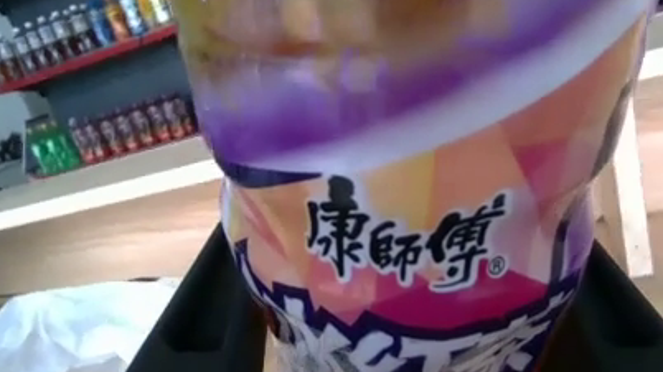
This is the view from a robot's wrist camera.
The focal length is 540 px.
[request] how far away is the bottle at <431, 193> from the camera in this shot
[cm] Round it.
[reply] 6 centimetres.
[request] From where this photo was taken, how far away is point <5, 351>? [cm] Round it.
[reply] 49 centimetres.
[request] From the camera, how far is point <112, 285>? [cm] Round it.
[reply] 52 centimetres.
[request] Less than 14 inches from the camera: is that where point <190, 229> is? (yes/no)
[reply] No.
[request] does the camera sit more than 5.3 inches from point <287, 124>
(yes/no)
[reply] No.
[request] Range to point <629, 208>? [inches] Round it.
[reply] 16 inches.
